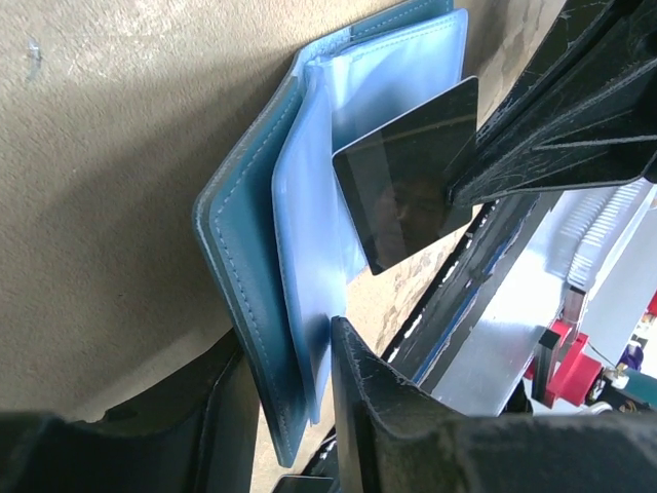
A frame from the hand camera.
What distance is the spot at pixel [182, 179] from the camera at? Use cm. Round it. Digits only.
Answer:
12
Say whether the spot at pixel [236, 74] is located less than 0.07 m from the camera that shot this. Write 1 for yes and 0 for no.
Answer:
0
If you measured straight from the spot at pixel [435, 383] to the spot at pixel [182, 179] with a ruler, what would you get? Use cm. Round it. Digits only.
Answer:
31
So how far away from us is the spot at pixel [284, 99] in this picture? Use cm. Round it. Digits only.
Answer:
12
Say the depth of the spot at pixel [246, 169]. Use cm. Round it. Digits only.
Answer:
10
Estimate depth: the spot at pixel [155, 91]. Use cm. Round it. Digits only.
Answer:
10
